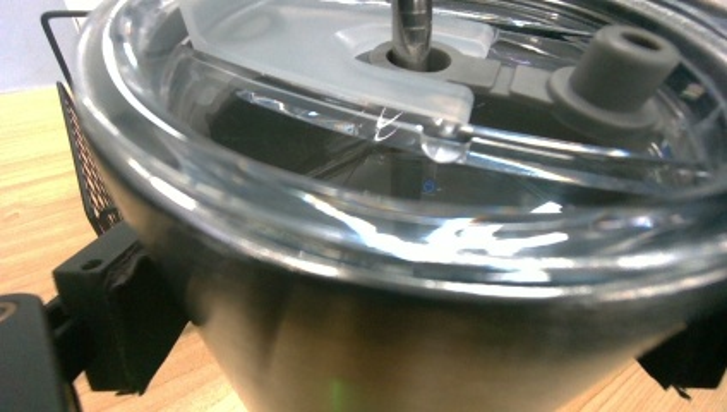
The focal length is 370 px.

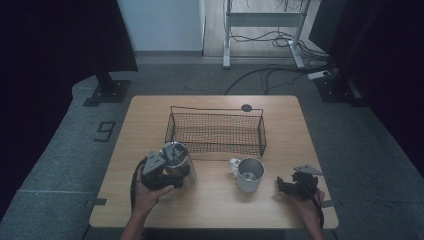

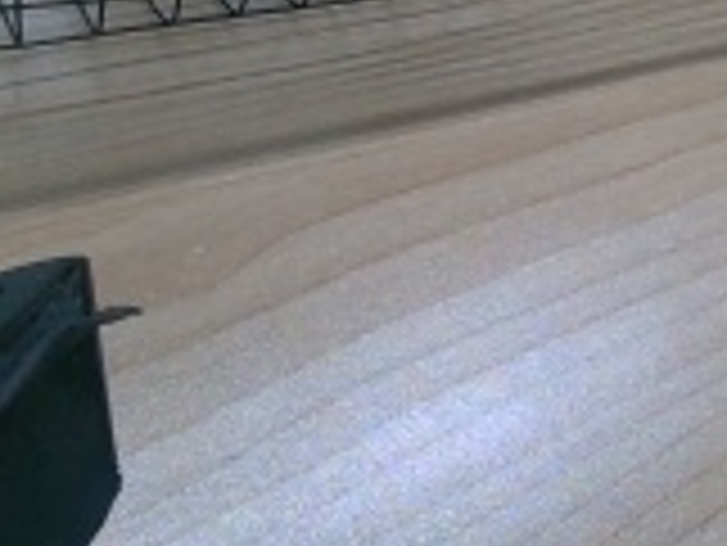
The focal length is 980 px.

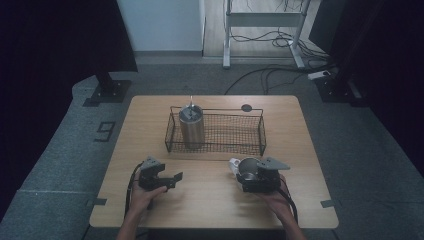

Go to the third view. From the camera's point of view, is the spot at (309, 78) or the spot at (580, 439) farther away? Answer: The spot at (309, 78), it's more distant.
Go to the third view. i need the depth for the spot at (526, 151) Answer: 19.4 centimeters, roughly.
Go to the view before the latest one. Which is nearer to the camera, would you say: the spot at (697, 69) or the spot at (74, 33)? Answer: The spot at (74, 33).
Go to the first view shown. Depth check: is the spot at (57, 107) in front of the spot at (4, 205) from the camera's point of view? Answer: no
